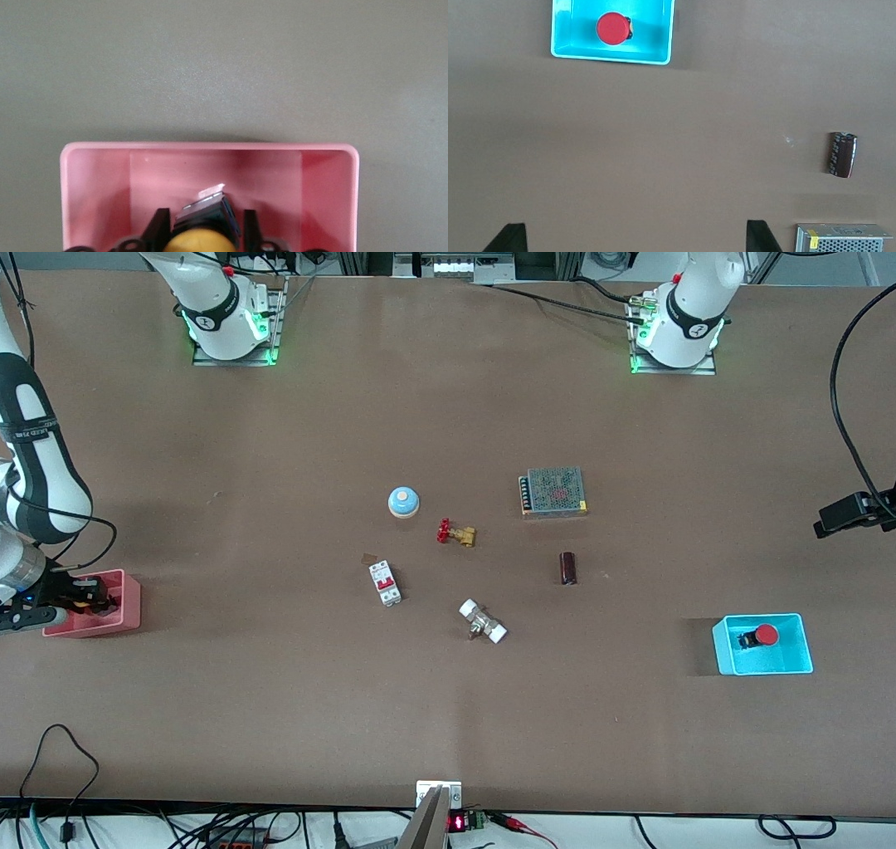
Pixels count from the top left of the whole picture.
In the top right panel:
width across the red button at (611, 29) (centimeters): 3.9
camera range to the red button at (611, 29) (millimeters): 435
